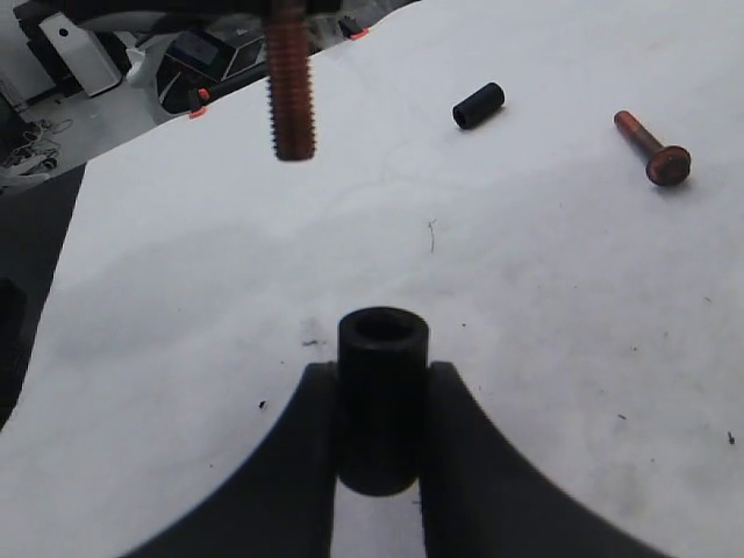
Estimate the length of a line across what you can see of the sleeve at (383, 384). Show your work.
True size ≈ 3.6 cm
Edges: (383, 307), (383, 495)
Size in pixels = 495 - 307 = 188 px
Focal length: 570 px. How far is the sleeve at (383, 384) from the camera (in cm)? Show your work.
Depth = focal length * true size / size in pixels = 570 * 3.6 / 188 = 10.9 cm
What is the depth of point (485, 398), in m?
0.22
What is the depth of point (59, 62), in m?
3.25
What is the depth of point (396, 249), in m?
0.31
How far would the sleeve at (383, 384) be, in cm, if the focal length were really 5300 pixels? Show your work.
Depth = focal length * true size / size in pixels = 5300 * 3.6 / 188 = 101.5 cm
